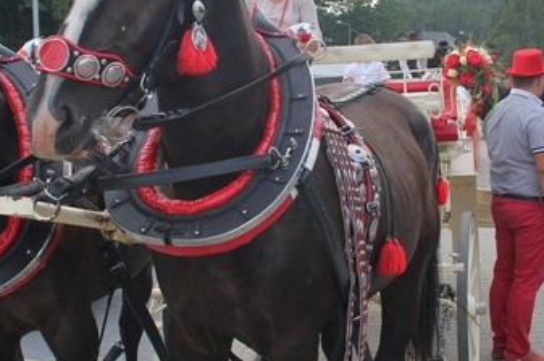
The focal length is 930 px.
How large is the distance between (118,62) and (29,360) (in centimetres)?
466

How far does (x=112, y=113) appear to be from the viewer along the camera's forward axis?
2503 millimetres

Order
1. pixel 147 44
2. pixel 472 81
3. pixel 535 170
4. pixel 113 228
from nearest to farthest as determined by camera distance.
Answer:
pixel 147 44, pixel 113 228, pixel 535 170, pixel 472 81

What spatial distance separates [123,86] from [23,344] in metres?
5.20

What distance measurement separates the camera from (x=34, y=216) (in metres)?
3.16

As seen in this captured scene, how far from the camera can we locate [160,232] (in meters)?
2.95

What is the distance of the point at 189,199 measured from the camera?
9.84 feet

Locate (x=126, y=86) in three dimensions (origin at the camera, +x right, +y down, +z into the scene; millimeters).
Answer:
(-391, -255, 2538)

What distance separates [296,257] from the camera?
9.98 feet

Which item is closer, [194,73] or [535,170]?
[194,73]

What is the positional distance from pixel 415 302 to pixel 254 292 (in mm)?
1670

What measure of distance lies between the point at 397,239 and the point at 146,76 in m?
1.79

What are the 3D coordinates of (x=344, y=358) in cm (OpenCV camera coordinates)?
(26, 65, 336)

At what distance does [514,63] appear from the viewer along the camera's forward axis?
637 centimetres

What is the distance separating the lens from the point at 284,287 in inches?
120

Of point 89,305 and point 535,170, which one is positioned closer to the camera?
point 89,305

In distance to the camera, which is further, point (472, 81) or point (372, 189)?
point (472, 81)

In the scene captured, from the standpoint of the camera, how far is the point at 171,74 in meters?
2.77

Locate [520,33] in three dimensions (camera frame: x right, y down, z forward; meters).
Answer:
(18.22, -10.82, 67.71)

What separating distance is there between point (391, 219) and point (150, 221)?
1267mm

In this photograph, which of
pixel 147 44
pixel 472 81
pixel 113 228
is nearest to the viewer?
pixel 147 44

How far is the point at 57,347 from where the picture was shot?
11.4 feet

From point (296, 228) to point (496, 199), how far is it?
3660mm
